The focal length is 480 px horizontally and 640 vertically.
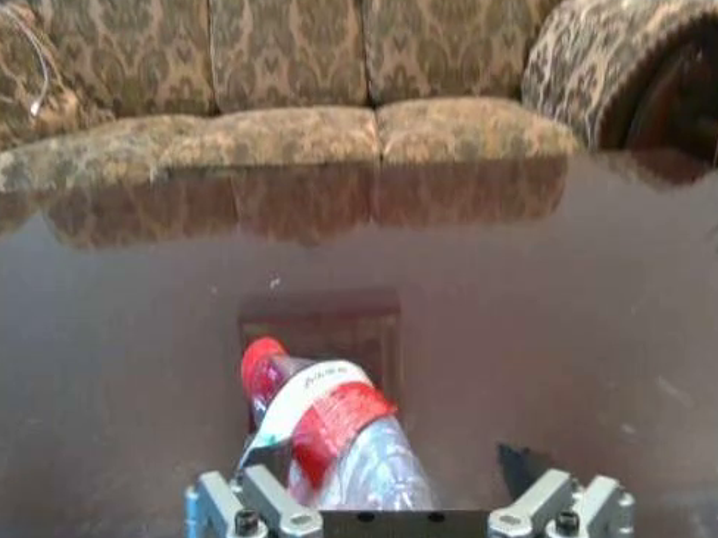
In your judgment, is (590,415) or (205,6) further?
(205,6)

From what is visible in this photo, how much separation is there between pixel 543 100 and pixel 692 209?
0.968m

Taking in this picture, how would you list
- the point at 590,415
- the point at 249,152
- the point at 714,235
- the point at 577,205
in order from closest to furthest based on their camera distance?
the point at 590,415, the point at 714,235, the point at 577,205, the point at 249,152

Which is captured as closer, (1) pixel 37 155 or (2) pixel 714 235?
(2) pixel 714 235

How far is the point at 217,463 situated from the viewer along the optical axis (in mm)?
267

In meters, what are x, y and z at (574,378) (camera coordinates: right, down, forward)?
(0.142, 0.054, 0.309)

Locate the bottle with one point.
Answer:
(325,427)

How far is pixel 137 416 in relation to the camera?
0.303 metres

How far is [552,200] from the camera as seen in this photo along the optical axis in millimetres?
616

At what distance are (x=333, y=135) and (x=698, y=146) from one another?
2.881 feet

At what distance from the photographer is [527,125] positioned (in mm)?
1200

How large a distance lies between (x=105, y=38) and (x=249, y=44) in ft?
1.570

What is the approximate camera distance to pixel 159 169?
1.134 metres

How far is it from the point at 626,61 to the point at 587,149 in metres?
0.164

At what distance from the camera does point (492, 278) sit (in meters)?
0.444

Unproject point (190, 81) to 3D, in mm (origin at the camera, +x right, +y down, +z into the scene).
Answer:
(-568, -473, 1637)

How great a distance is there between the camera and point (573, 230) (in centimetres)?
52.6

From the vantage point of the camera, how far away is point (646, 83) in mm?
1103
